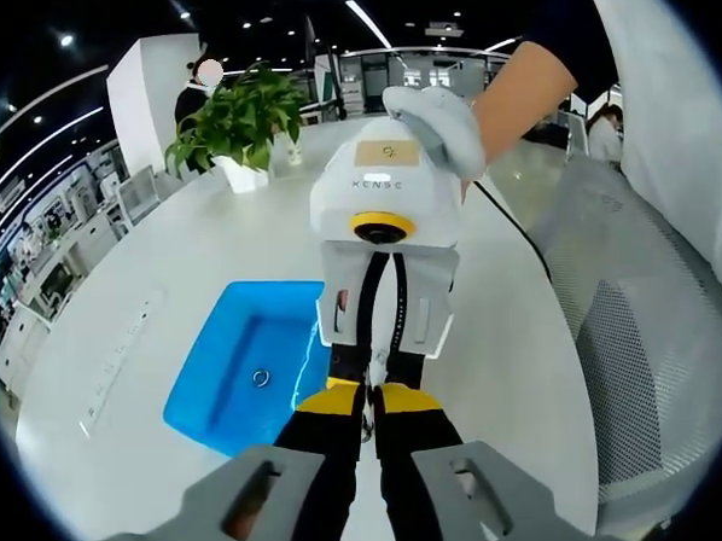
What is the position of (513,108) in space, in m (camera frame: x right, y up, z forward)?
(0.131, 0.141, 0.157)

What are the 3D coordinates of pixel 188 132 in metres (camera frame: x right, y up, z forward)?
(-0.417, 0.333, 0.444)

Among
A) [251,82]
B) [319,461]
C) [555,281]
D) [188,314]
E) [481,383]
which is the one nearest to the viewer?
[319,461]

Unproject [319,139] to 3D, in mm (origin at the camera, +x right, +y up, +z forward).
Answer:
(-193, 600, 1050)

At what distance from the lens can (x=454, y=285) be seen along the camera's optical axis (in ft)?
0.917

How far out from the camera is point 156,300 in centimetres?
33.0

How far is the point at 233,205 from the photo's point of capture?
1.875ft

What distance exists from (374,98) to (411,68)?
46.00 inches

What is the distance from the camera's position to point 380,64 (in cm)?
443.6

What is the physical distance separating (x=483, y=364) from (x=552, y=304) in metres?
0.122

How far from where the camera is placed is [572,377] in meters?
0.163

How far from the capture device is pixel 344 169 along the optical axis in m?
0.093

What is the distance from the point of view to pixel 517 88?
149mm

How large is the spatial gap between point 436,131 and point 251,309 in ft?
0.846

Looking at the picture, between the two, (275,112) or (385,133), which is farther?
(275,112)

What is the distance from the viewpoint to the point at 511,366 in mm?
192

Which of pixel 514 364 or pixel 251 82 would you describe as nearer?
pixel 514 364

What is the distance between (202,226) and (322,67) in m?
1.734

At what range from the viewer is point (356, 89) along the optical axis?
4.900 metres

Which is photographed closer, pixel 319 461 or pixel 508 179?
pixel 319 461

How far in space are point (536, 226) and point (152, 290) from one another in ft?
2.210

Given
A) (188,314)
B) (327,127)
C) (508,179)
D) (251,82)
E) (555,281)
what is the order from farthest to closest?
1. (508,179)
2. (327,127)
3. (251,82)
4. (188,314)
5. (555,281)

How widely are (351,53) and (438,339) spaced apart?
651.8 cm
